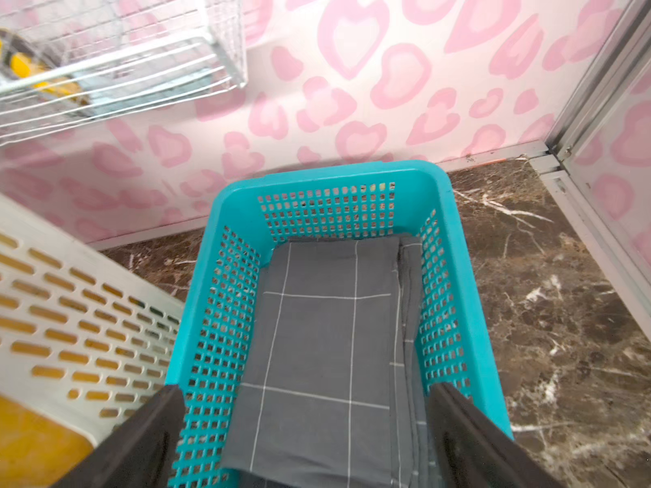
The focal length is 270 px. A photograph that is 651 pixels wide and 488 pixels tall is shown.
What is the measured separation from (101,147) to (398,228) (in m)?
0.410

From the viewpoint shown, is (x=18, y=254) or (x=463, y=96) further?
(x=463, y=96)

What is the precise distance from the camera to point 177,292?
1.290 ft

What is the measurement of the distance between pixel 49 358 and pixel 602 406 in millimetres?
474

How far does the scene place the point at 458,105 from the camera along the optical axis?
1.258ft

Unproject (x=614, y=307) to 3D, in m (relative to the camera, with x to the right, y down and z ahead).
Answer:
(0.300, 0.062, 0.314)

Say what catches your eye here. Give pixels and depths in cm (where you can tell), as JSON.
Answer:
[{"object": "teal-blue perforated plastic basket", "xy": [328, 175], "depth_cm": 31.6}, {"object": "dark marble bench", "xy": [548, 296], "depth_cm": 32.7}, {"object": "white wire shelf basket", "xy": [83, 63]}, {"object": "white slotted plastic file organiser", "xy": [20, 296], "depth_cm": 17.4}]

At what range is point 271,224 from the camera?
364mm

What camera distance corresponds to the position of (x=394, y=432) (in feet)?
0.780

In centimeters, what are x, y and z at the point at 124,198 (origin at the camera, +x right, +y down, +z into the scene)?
(-33.2, -7.0, 42.0)

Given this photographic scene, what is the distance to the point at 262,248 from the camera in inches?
14.89

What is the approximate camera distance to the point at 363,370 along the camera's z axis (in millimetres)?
269

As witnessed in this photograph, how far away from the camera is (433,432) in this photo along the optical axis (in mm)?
97

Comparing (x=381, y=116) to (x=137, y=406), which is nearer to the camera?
(x=137, y=406)

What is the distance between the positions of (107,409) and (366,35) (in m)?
0.427

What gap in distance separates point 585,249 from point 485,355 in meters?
0.240

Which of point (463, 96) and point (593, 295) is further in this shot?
point (463, 96)

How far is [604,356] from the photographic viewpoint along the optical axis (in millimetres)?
294
